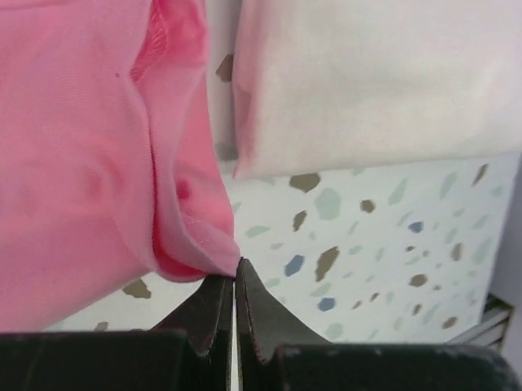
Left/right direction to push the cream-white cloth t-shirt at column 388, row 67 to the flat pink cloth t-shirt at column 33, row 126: left.
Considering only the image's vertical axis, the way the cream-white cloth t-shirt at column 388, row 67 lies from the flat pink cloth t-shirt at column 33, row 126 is up.
